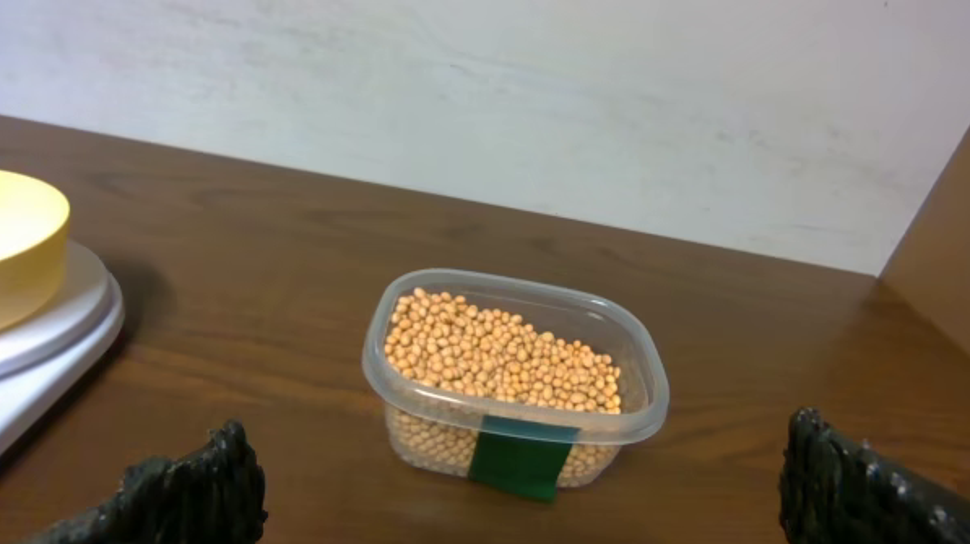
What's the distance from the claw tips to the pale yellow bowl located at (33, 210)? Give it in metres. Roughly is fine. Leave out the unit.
0.33
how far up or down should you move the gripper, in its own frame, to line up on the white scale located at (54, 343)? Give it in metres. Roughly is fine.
down: 0.06
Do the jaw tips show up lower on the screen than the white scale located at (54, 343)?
yes
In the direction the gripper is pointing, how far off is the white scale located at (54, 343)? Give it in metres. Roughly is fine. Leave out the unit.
0.16
